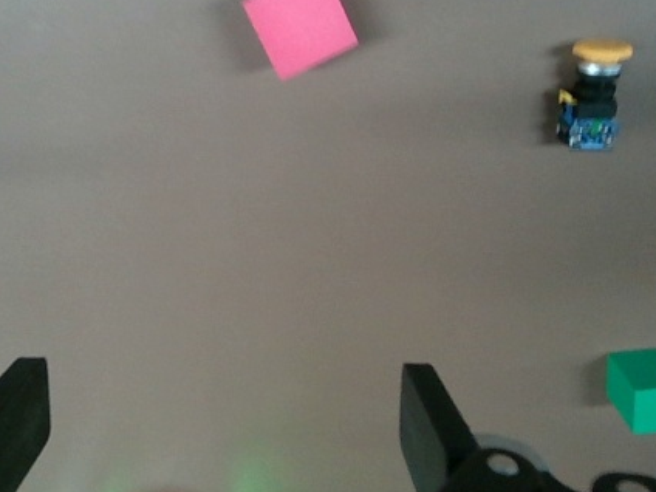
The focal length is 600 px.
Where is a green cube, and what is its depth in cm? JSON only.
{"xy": [652, 393], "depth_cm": 50.9}
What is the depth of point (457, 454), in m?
0.11
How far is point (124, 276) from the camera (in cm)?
55.4
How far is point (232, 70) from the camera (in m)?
0.48
